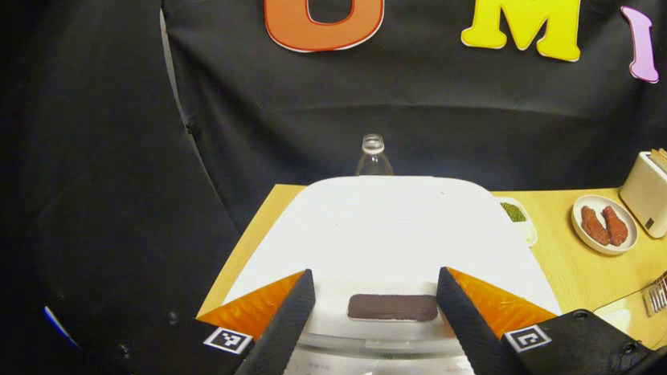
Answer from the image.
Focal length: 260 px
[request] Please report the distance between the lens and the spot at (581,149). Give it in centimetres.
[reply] 48.1 cm
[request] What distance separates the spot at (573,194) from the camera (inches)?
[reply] 17.1 in
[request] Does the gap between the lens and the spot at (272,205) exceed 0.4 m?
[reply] Yes
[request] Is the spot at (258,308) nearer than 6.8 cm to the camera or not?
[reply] No
